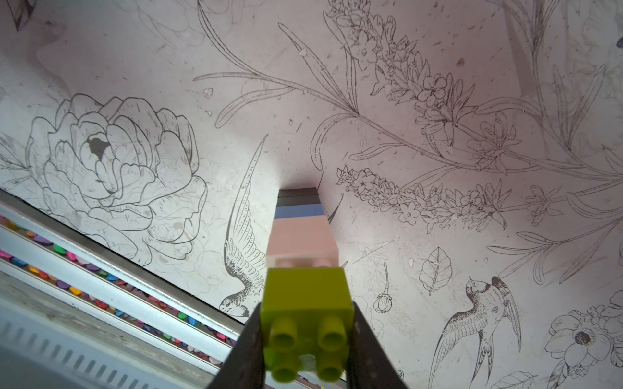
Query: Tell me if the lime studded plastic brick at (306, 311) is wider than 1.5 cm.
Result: Yes.
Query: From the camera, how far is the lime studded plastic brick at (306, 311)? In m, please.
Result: 0.07
